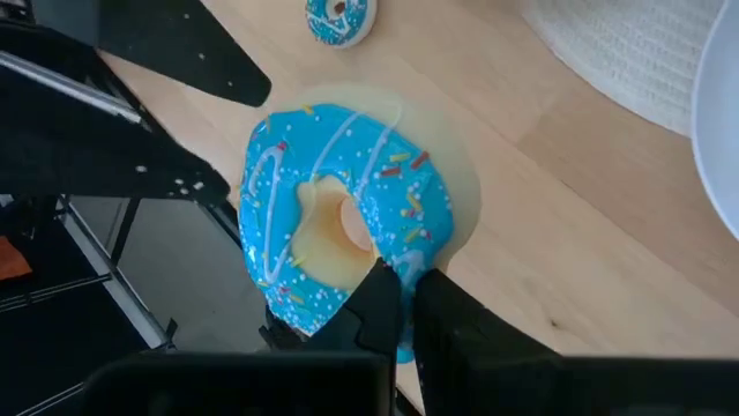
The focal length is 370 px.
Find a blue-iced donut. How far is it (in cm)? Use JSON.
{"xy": [342, 32], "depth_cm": 23.7}
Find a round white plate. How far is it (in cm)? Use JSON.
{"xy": [717, 81], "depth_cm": 15.6}
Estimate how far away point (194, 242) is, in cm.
168.2
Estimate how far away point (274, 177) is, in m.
0.108
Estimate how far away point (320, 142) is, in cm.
9.9
